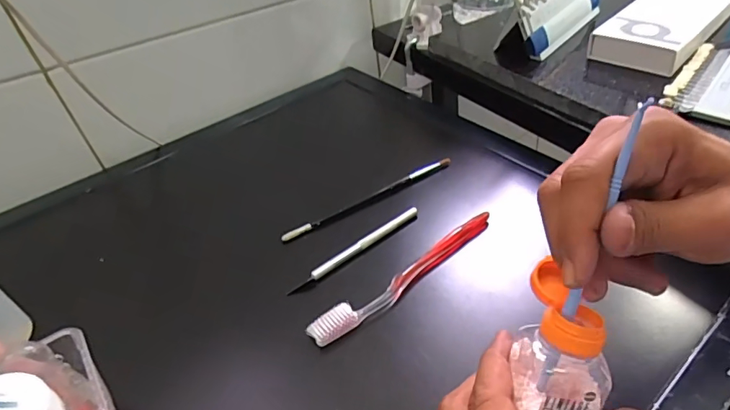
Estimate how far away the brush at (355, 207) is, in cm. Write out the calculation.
Edges: (281, 242), (449, 160)
Real span across the view ≈ 18.5 cm
Span in the image = √((449 - 281)² + (242 - 160)²) = 187 px
Focal length ≈ 480 px
Distance = focal length × real span / span in the image = 480 × 18.5 / 187 = 47.5 cm
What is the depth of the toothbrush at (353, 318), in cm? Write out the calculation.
Edges: (312, 339), (488, 225)
Real span across the view ≈ 17.2 cm
Span in the image = √((488 - 312)² + (339 - 225)²) = 210 px
Distance = focal length × real span / span in the image = 480 × 17.2 / 210 = 39.3 cm
